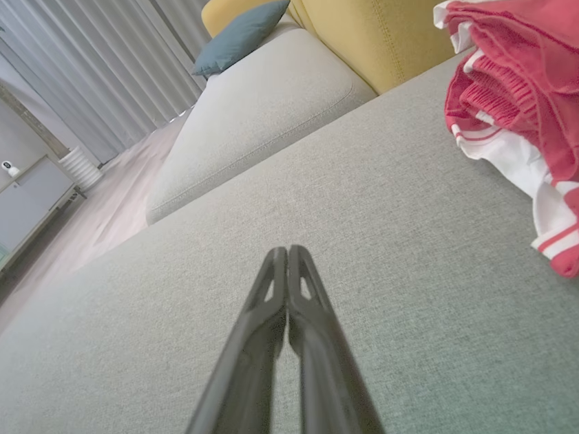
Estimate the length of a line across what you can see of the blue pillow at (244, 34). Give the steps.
Physical size ≈ 54.4 cm
Opposite edges: (200, 75), (281, 0)
Apparent size = sqrt((281 - 200)^2 + (75 - 0)^2) = 110 px
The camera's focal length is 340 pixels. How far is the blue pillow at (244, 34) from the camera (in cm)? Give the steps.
Distance = focal length * physical size / apparent size = 340 * 54.4 / 110 = 168.1 cm
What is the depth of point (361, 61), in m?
0.652
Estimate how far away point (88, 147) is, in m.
3.992
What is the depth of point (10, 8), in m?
3.129
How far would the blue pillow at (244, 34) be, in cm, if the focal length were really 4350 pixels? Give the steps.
Distance = focal length * physical size / apparent size = 4350 * 54.4 / 110 = 2151.3 cm
